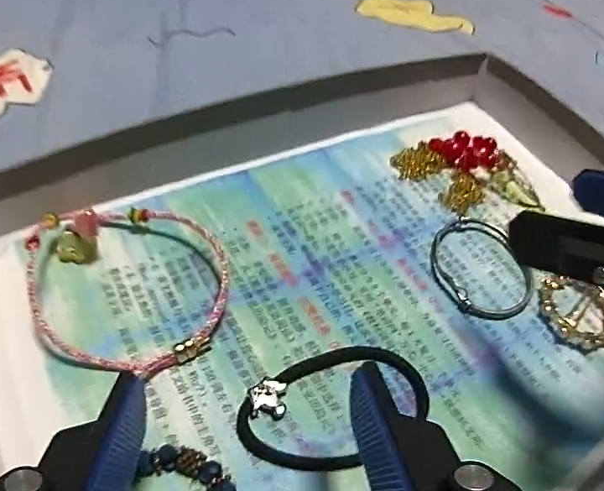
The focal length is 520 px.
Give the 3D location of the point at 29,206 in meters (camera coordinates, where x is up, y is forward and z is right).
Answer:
(0.016, 0.182, -0.106)

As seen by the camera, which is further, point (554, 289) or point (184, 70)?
point (184, 70)

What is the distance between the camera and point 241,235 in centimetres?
20.3

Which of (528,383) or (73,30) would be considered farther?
(73,30)

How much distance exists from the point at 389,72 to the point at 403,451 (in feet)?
0.67

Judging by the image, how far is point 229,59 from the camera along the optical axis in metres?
0.30

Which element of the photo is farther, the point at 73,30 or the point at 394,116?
the point at 73,30

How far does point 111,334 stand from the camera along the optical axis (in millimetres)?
166

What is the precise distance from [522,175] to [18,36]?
0.33 m

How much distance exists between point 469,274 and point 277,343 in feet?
0.28

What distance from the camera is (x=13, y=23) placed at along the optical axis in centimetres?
30.7

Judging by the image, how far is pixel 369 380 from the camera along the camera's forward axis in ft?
0.36

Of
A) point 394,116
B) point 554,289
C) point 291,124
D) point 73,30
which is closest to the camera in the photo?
point 554,289

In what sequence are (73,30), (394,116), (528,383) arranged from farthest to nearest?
(73,30) > (394,116) > (528,383)

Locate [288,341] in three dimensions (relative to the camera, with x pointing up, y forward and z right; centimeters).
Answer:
(-3.3, 17.5, -0.4)

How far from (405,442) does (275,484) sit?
6.7 cm

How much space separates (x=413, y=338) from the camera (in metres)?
0.18

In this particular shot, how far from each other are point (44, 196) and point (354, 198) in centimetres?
13.0

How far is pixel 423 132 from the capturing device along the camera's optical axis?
0.26m

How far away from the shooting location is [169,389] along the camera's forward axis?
15.7 centimetres

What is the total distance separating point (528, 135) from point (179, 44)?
0.713ft

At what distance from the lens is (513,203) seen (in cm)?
23.9

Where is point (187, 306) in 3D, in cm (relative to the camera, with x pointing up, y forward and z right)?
(-2.2, 17.8, -4.0)
